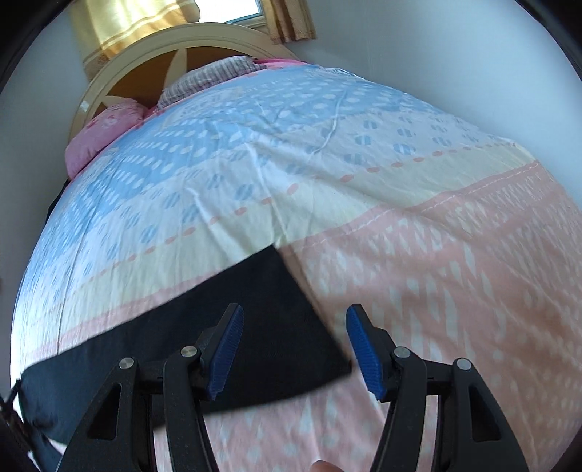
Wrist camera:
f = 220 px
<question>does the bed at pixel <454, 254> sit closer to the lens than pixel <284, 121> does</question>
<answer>Yes.</answer>
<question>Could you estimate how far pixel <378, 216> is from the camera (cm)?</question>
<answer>19</answer>
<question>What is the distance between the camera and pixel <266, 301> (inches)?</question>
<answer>6</answer>
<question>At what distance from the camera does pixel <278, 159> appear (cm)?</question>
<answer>27</answer>
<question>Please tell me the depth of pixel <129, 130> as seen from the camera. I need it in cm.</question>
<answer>74</answer>
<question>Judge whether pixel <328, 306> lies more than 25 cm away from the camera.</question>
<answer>No.</answer>
